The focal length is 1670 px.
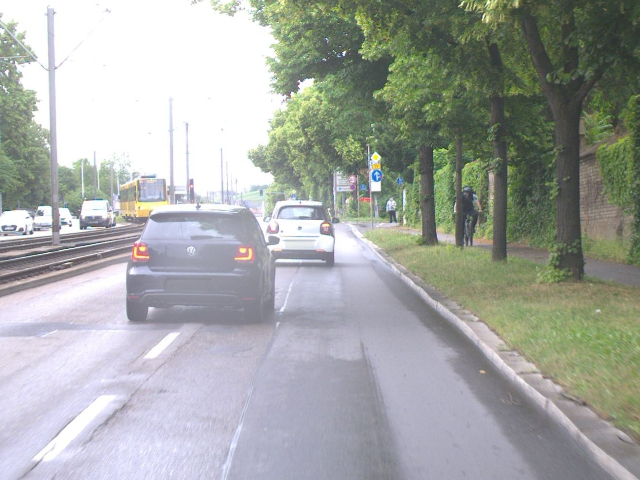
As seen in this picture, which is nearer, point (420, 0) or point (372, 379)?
point (372, 379)

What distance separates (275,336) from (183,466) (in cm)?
872

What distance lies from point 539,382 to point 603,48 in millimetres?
10601

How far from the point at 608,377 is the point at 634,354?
0.93 meters

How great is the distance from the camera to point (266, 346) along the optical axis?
1656cm

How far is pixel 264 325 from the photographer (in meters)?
19.3

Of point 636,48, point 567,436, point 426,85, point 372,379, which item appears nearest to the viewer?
point 567,436

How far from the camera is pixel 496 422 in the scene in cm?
1123

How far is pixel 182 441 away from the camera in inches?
398

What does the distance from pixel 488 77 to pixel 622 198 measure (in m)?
5.54

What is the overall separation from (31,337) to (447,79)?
21.4 meters

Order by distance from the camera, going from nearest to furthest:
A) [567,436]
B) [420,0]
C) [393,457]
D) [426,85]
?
[393,457] < [567,436] < [420,0] < [426,85]

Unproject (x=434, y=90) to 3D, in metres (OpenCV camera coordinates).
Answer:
(2.57, -3.34, 37.46)

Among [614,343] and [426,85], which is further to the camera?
[426,85]

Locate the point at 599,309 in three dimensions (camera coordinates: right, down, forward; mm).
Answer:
(3147, 774, 18814)

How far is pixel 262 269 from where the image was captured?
1933 cm

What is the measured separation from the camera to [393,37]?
3793cm

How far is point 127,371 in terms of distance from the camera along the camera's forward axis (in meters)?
14.1

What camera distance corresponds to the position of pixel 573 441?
34.3 feet

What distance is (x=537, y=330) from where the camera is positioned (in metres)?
16.4

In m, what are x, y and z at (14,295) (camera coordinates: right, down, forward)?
(-4.39, 0.79, 24.04)

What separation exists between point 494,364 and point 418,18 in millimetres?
16825

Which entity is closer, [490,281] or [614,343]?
[614,343]
